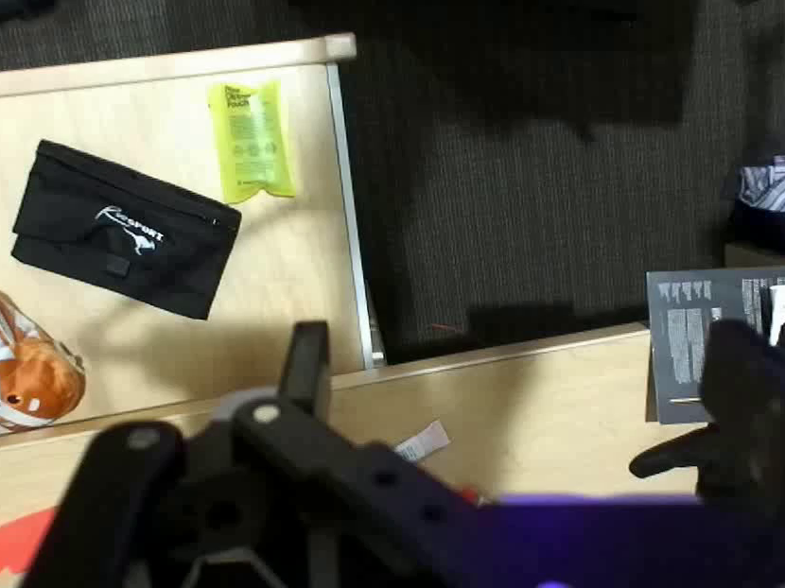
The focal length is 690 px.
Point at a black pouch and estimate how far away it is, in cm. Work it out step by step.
Position in the image: (115, 229)
Edges: (23, 197), (224, 264)
Apparent size = √((224 − 23)² + (264 − 197)²) = 212 px
Physical size ≈ 16.6 cm
Depth = focal length × physical size ÷ apparent size = 690 × 16.6 ÷ 212 = 54.0 cm
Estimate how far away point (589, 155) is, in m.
1.292
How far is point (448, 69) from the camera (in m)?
1.233
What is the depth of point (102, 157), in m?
0.573
